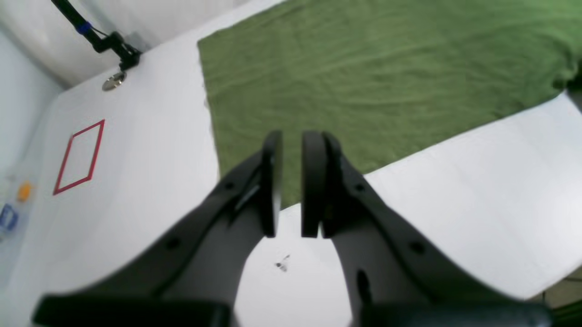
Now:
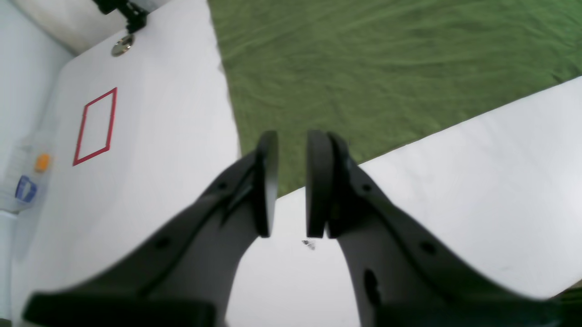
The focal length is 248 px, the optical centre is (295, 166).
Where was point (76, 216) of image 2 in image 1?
[52, 245]
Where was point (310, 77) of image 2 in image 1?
[287, 113]
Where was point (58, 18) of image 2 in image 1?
[53, 54]
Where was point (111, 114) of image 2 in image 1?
[96, 144]
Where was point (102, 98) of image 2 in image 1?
[89, 129]
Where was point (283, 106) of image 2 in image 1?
[262, 138]
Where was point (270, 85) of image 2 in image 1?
[251, 120]
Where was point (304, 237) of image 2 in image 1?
[278, 259]
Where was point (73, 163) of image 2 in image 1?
[54, 192]
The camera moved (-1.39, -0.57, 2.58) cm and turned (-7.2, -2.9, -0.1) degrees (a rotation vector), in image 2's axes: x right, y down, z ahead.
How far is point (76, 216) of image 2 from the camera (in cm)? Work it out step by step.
Same point in image 1: (52, 245)
Lens distortion: small
Without the rotation = (52, 245) rotated by (7.2, 2.9, 0.1) degrees = (82, 209)
Parallax in y = 209 − 216 = -7 px, too small to triangulate
Depth by eye ≈ 39.7 cm
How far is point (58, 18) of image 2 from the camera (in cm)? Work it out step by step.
Same point in image 1: (53, 54)
Lens distortion: too large to triangulate
Depth by eye ≈ 59.0 cm
